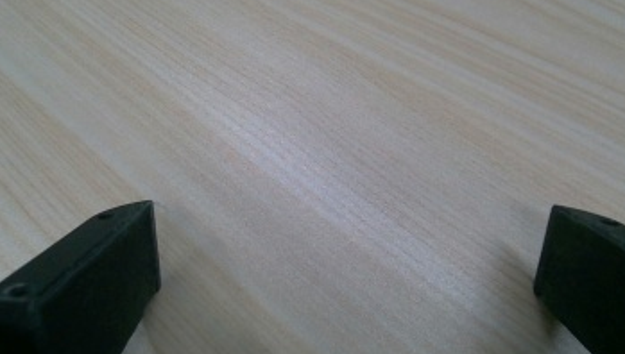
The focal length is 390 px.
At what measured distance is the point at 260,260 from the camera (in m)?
0.100

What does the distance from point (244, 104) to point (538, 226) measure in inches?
3.61

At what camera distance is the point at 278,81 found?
0.128 m

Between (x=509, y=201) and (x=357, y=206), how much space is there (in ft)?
0.139

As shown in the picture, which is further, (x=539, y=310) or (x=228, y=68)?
(x=228, y=68)

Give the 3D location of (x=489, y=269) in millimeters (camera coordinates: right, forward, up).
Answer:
(45, 99, -24)

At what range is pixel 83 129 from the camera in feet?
0.388

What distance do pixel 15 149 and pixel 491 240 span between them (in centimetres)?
13.9

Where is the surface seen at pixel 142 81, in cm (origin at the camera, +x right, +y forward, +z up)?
(-5.6, 12.7, 3.1)

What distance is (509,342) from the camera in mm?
91

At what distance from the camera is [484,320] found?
9.3cm

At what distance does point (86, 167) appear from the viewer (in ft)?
0.368

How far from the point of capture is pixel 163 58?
0.132 meters

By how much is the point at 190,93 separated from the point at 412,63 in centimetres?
7.4

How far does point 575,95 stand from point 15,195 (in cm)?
17.2

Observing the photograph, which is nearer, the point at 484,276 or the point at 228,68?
the point at 484,276

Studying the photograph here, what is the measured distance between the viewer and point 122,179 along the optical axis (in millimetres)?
110

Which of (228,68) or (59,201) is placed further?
(228,68)

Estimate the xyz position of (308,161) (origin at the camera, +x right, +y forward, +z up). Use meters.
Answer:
(-0.001, 0.114, 0.004)

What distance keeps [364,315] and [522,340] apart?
0.123ft

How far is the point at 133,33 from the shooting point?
0.138 meters
